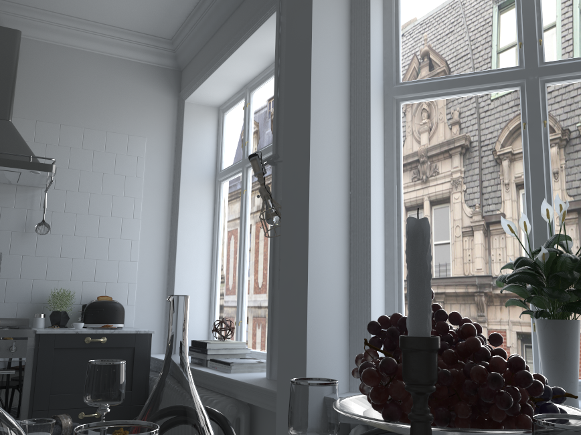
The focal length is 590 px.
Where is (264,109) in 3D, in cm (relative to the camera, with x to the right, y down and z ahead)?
(-18, -78, 427)

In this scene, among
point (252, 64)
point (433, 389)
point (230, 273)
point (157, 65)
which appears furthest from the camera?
point (157, 65)

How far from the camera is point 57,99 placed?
4.53 metres

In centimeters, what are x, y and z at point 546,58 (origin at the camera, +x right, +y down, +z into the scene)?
(118, -73, 268)

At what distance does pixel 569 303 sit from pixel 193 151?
3.41 m

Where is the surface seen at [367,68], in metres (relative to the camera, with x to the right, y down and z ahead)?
(0.36, -0.70, 2.76)

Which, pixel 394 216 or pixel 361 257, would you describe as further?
pixel 394 216

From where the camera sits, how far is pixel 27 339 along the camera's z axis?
12.1 feet

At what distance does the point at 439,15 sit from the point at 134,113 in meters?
2.73

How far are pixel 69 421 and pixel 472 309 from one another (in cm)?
178

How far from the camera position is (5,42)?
4.11 metres

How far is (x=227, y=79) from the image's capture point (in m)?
4.42

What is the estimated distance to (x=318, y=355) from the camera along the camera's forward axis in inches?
92.3

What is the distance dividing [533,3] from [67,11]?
3.33 meters

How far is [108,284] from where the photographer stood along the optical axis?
14.8ft

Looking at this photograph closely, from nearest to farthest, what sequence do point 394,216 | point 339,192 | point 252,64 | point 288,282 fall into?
point 288,282, point 339,192, point 394,216, point 252,64

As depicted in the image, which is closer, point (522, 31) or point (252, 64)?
point (522, 31)

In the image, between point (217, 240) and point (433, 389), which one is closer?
point (433, 389)

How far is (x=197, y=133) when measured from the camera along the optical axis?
492 centimetres

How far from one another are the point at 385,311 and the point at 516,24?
148 centimetres

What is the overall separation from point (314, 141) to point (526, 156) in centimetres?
98

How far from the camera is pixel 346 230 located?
8.61 feet

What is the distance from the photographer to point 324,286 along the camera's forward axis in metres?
2.42
